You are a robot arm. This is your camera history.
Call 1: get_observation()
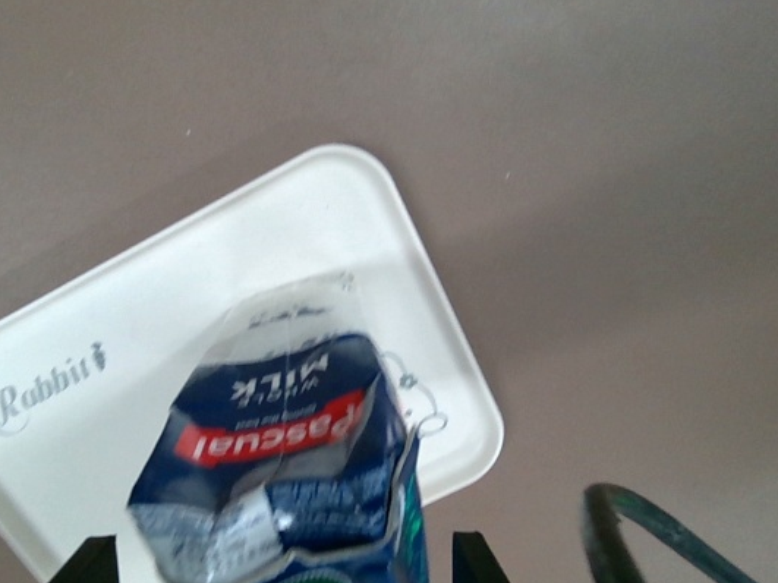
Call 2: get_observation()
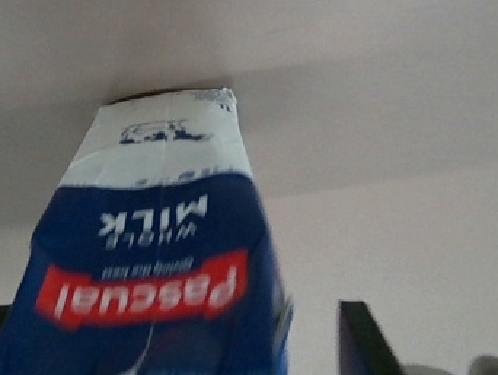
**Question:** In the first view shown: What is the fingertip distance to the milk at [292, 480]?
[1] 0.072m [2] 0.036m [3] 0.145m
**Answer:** [2]

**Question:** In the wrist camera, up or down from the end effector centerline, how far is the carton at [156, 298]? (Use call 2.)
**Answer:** 0.019m up

